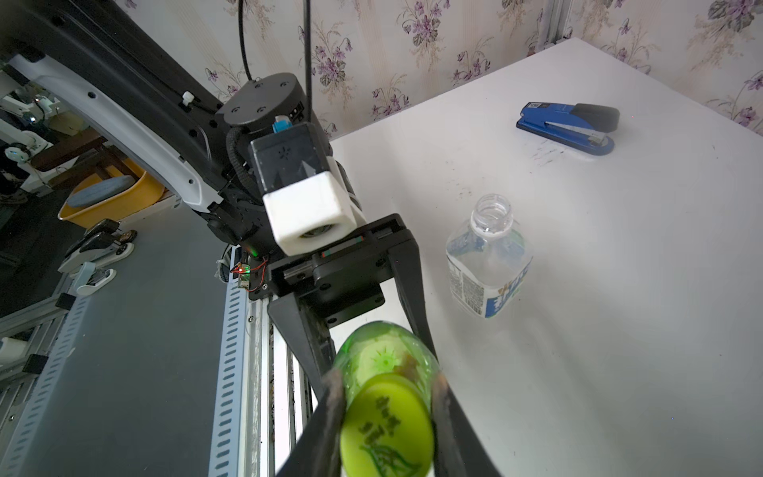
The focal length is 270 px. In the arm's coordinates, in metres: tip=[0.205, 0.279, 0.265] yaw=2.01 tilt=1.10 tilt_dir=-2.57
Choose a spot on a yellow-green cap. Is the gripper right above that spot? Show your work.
Yellow-green cap: pixel (388, 436)
Spot straight below the gripper: (386, 389)
Offset right in the image ≈ 0.005 m
Offset up in the image ≈ -0.013 m
Image right, in the arm's axes = (cos(yaw), sin(yaw)) = (cos(2.01), sin(2.01)) = (-0.425, 0.905)
Image up, in the arm's axes = (-sin(yaw), cos(yaw)) = (-0.905, -0.425)
Move = offset right × image right + offset up × image up = 0.005 × (-0.425, 0.905) + (-0.013) × (-0.905, -0.425) = (0.010, 0.010) m
Target = tip + move = (0.205, 0.279) + (0.010, 0.010) = (0.215, 0.289) m
Length of the move = √(0.010² + 0.010²) = 0.014 m
Lined up (within 0.02 m)? 0.014 < 0.02, so yes
